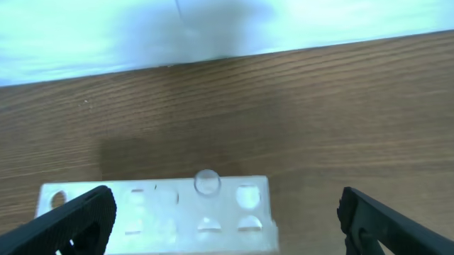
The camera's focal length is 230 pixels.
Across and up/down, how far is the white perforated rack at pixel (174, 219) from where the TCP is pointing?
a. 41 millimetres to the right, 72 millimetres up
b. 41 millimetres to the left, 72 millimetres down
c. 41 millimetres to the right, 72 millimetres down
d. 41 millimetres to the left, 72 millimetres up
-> b
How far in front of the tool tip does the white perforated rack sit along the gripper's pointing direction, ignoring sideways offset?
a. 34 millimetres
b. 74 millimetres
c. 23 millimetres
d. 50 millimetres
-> d
